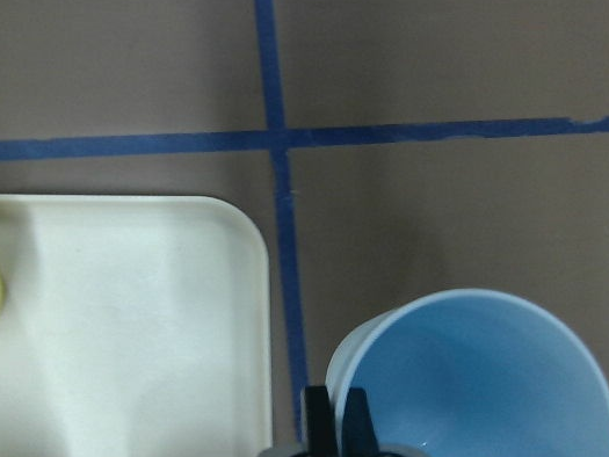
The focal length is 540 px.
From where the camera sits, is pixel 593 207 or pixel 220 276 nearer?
pixel 220 276

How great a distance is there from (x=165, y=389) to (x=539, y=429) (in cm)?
18.1

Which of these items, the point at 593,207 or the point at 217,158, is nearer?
the point at 217,158

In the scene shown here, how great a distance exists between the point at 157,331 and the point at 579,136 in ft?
0.87

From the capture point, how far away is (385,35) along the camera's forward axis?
11.62 inches

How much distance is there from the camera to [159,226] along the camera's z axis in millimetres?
274

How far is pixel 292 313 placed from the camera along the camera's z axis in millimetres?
293

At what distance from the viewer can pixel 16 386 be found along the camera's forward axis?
0.871 ft

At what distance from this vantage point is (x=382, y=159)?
0.30m

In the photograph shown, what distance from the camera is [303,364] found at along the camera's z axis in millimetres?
295

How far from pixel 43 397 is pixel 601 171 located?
0.34 m

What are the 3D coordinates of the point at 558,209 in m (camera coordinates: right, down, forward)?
(0.149, -0.011, 0.320)

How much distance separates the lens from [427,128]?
30.2cm

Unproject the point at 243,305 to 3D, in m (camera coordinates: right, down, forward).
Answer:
(-0.033, 0.041, 0.284)

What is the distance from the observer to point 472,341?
0.20 meters

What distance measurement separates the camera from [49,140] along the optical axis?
265 mm

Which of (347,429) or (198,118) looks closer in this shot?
(347,429)

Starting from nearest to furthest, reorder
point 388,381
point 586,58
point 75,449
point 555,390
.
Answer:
point 555,390
point 388,381
point 75,449
point 586,58

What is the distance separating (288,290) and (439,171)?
0.354 ft

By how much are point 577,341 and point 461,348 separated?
5.1 cm

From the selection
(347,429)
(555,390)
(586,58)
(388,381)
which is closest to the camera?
(347,429)

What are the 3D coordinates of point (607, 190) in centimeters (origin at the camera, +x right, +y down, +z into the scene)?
(18.1, -2.3, 32.6)

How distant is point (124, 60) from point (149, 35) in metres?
0.02
